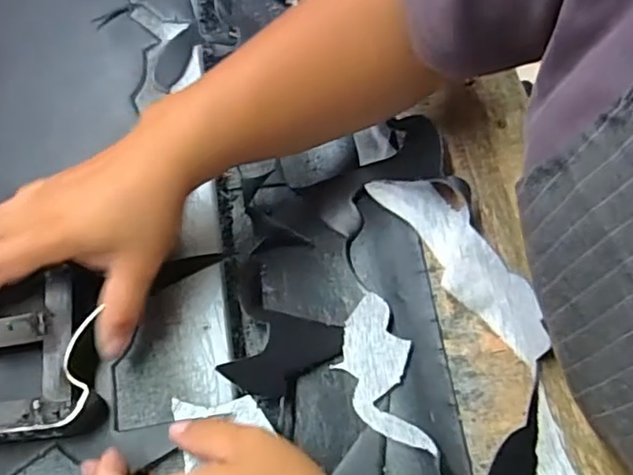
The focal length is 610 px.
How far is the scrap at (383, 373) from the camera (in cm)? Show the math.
Edges: (354, 308), (437, 458)
Actual size ≈ 11.2 cm
Apparent size = √((437 - 354)² + (458 - 308)²) = 171 px
Distance from the camera = focal length × actual size / apparent size = 610 × 11.2 / 171 = 40.0 cm
